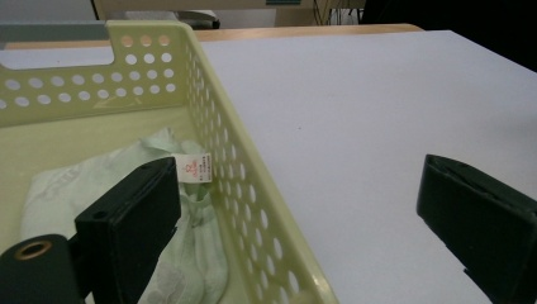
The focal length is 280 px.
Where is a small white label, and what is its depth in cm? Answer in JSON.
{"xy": [194, 166], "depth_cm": 18.9}
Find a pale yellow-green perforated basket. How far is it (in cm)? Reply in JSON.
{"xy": [79, 110], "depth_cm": 25.1}
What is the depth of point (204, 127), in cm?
21.7
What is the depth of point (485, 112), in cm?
36.2
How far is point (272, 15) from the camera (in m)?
2.163
